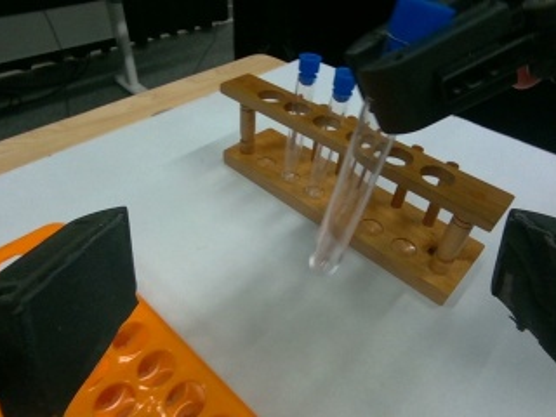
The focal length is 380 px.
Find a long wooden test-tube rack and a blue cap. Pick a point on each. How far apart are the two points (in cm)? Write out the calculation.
Long wooden test-tube rack: pixel (424, 249), depth ≈ 29.3 cm
Blue cap: pixel (419, 16), depth ≈ 10.4 cm
Gap across the image ≈ 11.3 cm
Depth gap = 29.3 - 10.4 = 18.9 cm
Total distance = √(gap across the image² + depth gap²) = √(11.3² + 18.9²) = 22.0 cm
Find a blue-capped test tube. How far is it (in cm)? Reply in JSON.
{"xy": [310, 59], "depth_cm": 27.6}
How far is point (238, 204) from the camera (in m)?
0.341
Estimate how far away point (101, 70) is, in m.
1.956
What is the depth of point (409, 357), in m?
0.243
